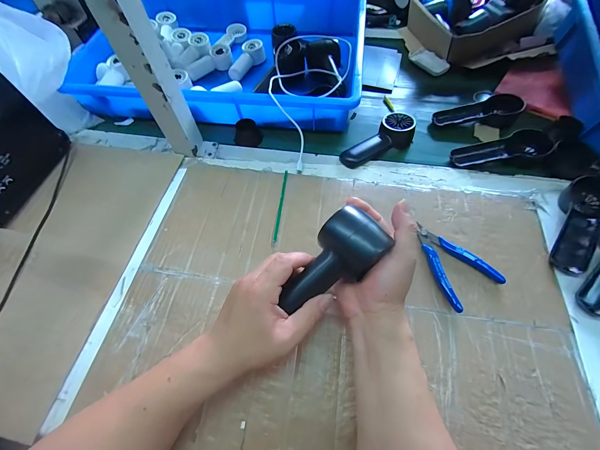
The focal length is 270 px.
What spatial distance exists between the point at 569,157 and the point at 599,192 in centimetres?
7.5

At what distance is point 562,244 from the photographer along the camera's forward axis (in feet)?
1.183

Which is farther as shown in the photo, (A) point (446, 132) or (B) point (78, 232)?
(A) point (446, 132)

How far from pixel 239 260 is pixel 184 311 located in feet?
0.304

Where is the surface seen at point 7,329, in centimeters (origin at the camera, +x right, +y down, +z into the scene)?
(-37.2, 13.3, 34.1)

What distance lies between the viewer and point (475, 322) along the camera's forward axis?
32.4 centimetres

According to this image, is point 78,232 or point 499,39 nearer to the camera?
point 78,232

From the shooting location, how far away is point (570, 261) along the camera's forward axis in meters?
0.350

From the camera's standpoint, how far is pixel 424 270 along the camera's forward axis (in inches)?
14.10

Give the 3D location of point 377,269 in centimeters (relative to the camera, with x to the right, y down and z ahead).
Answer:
(7.8, 4.4, 26.8)

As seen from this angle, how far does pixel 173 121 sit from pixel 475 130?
534 mm

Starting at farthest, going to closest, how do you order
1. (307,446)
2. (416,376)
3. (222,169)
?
(222,169), (307,446), (416,376)

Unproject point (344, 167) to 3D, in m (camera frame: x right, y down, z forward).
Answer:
(0.075, -0.098, 0.454)

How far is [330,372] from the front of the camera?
12.00 inches

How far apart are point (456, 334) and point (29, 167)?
0.674 metres

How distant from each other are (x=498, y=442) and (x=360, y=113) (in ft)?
1.713

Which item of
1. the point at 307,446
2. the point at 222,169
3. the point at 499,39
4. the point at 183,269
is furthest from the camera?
the point at 499,39

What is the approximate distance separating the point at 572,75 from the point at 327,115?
0.449 metres

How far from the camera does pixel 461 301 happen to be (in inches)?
13.23

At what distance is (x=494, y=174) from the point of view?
0.435 m

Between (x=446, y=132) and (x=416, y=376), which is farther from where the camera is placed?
(x=446, y=132)

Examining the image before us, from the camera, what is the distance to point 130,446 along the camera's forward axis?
236 mm

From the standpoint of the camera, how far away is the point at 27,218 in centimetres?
42.6
